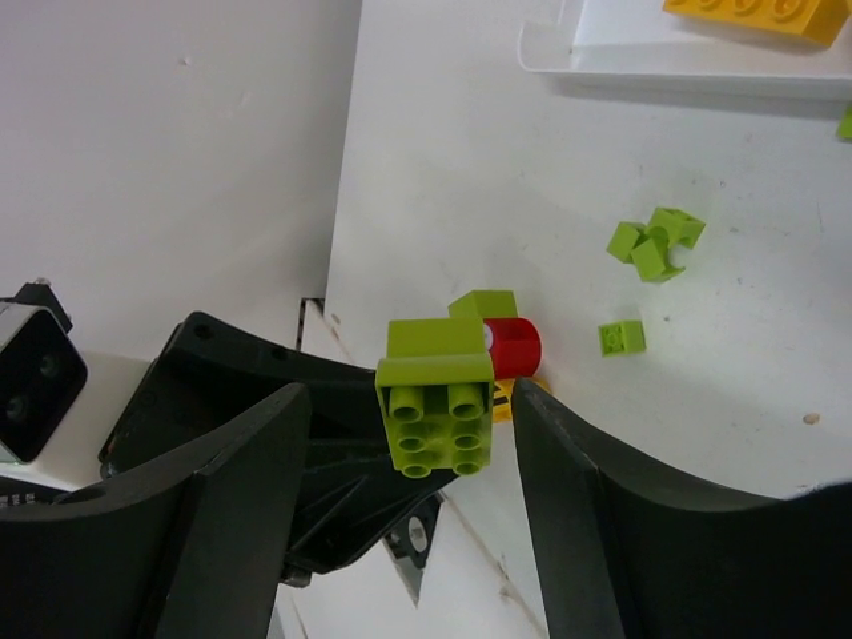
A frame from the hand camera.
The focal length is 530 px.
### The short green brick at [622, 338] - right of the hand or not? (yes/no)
Yes.

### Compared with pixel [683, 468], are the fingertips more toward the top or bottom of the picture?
Top.

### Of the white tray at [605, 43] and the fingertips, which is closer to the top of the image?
The white tray at [605, 43].

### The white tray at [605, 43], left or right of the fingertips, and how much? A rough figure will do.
Right 10 cm.

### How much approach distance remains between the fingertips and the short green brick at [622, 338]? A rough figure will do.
7 cm.

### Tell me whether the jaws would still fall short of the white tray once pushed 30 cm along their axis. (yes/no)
No.

